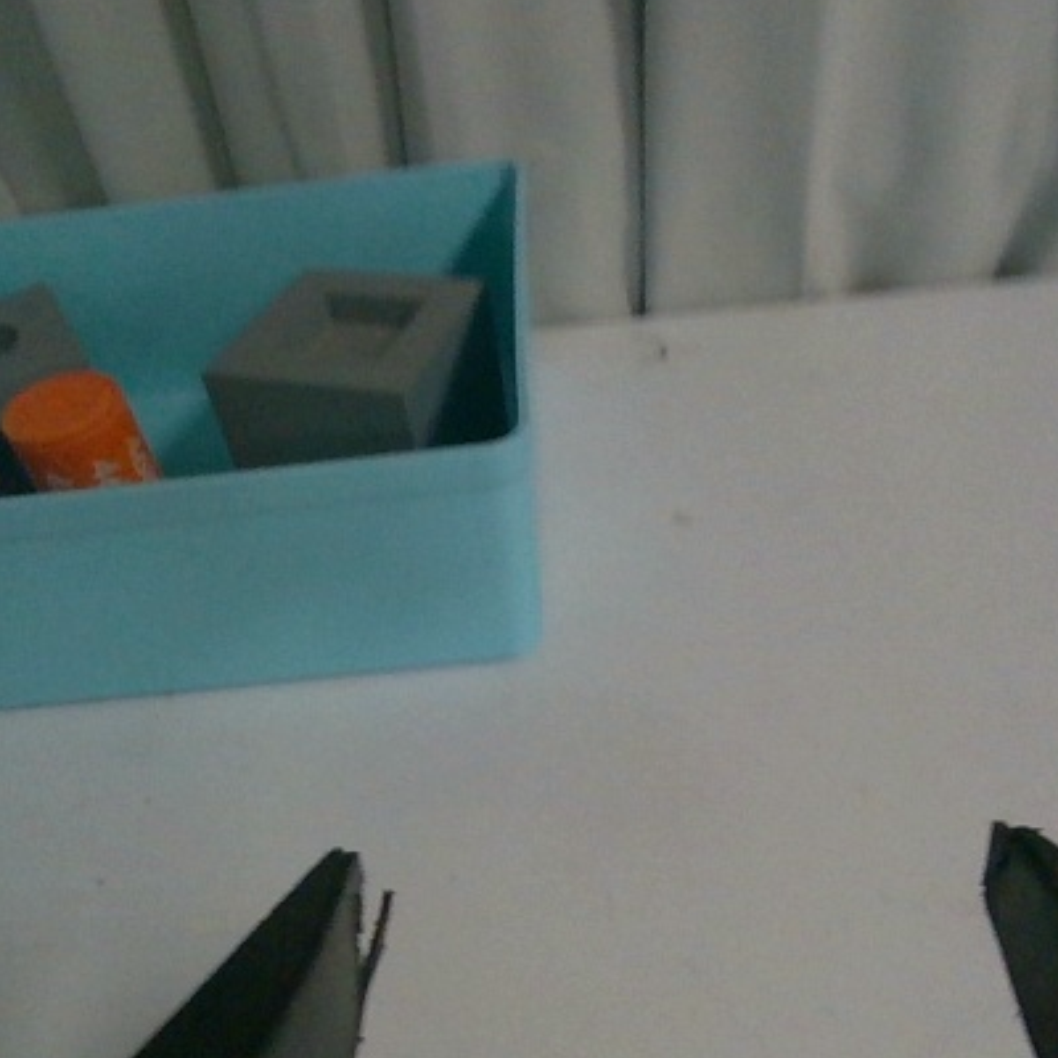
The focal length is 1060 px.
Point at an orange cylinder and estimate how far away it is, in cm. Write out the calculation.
Position in the image: (72, 429)
Endpoints: (24, 465), (131, 414)
Size in the image = sqrt((131 - 24)^2 + (465 - 414)^2) = 119 px
Real size ≈ 4.3 cm
Depth = focal length * real size / size in the image = 1060 * 4.3 / 119 = 38.3 cm
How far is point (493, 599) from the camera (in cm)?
38.1
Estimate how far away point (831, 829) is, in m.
0.33
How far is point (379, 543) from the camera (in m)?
0.35
